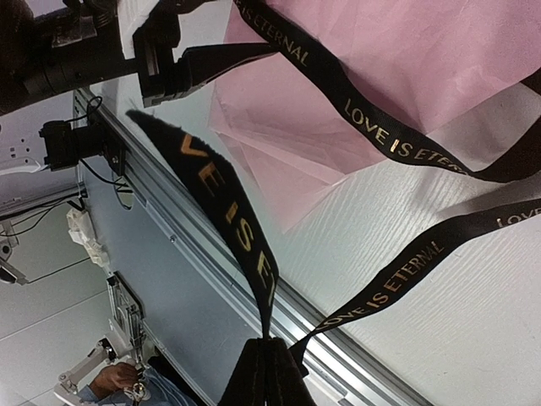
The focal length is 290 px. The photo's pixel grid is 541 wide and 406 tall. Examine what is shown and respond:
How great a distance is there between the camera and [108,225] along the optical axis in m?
0.665

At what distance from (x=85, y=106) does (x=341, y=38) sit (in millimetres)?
607

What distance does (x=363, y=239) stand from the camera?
0.787ft

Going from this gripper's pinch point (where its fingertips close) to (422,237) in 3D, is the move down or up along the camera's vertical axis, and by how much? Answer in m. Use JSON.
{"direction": "up", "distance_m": 0.027}

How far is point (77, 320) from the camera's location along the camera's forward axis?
57.23 inches

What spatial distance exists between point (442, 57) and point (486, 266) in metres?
0.153

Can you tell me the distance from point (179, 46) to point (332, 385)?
0.457 metres

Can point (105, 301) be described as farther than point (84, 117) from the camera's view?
Yes

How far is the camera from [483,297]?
0.177 meters

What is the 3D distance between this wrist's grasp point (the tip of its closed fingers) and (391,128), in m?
0.130

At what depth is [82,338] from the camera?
146.9 centimetres

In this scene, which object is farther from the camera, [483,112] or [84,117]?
[84,117]

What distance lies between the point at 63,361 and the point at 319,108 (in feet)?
6.720

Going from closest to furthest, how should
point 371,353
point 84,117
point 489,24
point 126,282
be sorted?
point 489,24 → point 371,353 → point 84,117 → point 126,282

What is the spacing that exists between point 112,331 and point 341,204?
3.333 feet

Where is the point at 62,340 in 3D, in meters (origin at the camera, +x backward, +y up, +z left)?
(-1.370, -0.847, 1.248)

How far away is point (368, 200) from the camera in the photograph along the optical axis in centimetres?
22.7

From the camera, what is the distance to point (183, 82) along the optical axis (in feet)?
0.542

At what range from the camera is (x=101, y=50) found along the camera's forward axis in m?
0.132

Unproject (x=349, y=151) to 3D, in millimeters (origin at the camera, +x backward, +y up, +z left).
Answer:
(-175, 32, -53)

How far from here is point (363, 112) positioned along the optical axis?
6.37 inches

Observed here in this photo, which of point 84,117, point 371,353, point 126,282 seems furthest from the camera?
point 126,282

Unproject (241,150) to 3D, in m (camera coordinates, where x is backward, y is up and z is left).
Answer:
(-0.299, 0.055, 0.024)

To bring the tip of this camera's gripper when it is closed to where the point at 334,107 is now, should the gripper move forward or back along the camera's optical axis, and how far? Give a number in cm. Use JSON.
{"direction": "forward", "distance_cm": 8.7}

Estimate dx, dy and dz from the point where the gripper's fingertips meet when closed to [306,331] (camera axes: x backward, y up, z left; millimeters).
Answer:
(-208, -91, -45)

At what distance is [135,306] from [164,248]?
345 mm

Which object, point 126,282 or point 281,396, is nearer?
point 281,396
